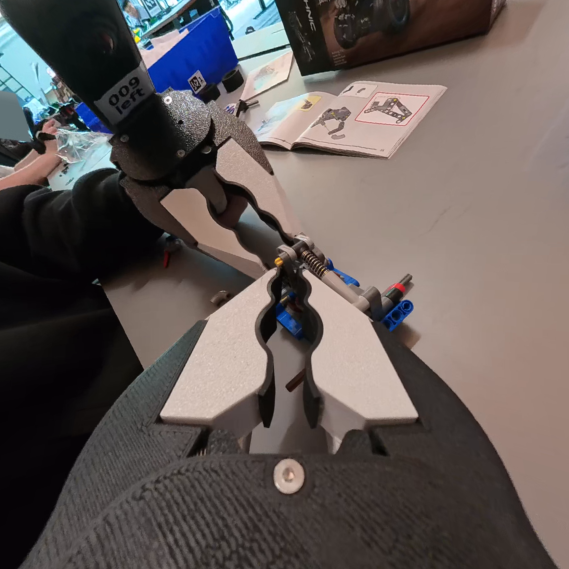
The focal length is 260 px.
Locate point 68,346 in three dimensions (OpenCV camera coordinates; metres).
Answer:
(-0.215, 0.063, 0.263)

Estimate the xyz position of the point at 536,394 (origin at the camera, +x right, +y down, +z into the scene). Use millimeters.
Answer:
(112, 49, 112)

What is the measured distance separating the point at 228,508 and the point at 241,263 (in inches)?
5.60

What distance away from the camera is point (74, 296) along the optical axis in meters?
0.331

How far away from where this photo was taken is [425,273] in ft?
0.546

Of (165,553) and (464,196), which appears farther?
(464,196)

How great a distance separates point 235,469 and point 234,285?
19.7cm

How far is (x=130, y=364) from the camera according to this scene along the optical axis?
10.67 inches

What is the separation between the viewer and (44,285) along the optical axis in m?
0.314

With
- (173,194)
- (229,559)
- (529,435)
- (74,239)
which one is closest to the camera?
(229,559)

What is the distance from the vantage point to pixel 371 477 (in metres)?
0.048

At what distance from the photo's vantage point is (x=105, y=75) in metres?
0.150

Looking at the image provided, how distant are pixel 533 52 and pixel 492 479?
0.354m

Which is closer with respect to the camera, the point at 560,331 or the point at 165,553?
the point at 165,553

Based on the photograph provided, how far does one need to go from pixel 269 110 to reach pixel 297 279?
0.399 meters

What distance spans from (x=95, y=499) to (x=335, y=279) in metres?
0.111

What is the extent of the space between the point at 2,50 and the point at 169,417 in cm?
624.6

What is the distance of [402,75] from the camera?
1.017ft

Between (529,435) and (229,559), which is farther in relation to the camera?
(529,435)

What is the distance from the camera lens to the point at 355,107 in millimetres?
297

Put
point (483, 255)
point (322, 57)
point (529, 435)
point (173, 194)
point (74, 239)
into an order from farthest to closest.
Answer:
point (322, 57) → point (74, 239) → point (173, 194) → point (483, 255) → point (529, 435)

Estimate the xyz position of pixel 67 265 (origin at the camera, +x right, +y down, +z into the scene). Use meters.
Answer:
(-0.258, -0.022, 0.317)

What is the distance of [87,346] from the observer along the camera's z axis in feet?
0.906
